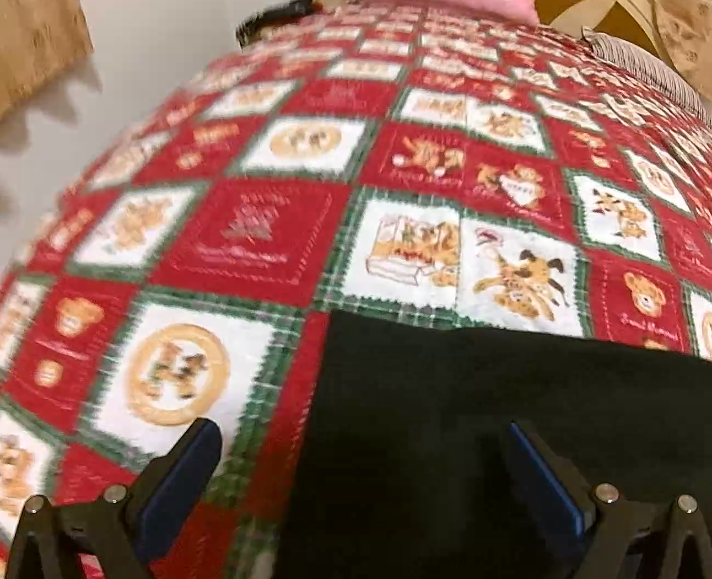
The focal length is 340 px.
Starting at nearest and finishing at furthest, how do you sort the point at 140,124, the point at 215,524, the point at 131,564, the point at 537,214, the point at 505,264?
the point at 131,564, the point at 215,524, the point at 505,264, the point at 537,214, the point at 140,124

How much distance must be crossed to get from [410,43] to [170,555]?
1.891 ft

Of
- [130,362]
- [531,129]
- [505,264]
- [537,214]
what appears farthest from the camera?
[531,129]

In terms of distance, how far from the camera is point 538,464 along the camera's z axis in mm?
74

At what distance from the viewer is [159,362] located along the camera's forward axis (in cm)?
11.9

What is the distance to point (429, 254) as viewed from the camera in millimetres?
149

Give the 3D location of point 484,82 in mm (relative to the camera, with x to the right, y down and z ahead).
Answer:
(135, -225, 295)

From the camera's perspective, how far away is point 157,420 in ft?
0.347

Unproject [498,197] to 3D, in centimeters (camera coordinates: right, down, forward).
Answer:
(8.0, -5.4, 17.6)

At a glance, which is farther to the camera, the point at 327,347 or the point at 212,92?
the point at 212,92

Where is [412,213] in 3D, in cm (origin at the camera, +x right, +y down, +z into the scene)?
(2.8, -3.9, 16.5)

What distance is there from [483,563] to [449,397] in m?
0.060

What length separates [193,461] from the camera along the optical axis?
8.0 centimetres

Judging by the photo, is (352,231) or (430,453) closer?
(430,453)

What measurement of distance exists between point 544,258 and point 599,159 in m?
0.162

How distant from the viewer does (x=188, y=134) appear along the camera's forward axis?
9.17 inches

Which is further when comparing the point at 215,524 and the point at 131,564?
the point at 215,524

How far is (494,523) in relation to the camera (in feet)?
0.273

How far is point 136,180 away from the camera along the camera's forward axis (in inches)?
7.78

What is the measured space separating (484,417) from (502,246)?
0.278 feet

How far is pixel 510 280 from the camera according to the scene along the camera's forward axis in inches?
5.51

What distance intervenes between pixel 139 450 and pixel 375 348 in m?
0.101

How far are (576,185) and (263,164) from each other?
0.207 m
